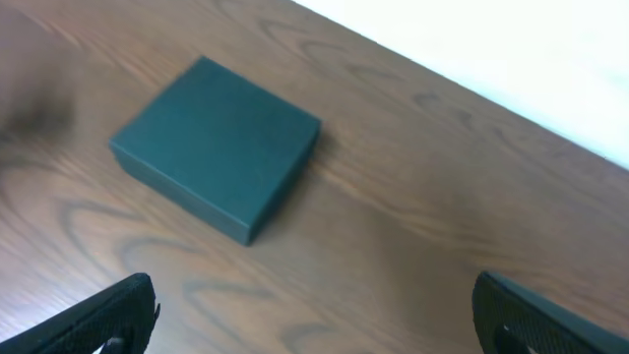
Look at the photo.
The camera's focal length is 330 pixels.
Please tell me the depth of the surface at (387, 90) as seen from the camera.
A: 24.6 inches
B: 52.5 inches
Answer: A: 24.6 inches
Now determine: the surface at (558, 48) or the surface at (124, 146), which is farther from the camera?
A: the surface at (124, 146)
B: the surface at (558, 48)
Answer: B: the surface at (558, 48)
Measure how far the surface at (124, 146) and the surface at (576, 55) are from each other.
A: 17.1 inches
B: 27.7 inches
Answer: B: 27.7 inches
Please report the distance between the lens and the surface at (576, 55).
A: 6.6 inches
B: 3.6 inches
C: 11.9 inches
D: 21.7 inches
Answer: D: 21.7 inches
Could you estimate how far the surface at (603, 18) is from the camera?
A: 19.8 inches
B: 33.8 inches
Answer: A: 19.8 inches
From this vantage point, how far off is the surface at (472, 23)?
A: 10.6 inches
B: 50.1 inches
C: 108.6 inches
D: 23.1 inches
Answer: D: 23.1 inches
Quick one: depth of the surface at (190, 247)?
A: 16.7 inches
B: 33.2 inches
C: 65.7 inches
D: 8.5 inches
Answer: A: 16.7 inches
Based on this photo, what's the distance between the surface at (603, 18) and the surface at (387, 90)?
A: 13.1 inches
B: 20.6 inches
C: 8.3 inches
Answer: A: 13.1 inches
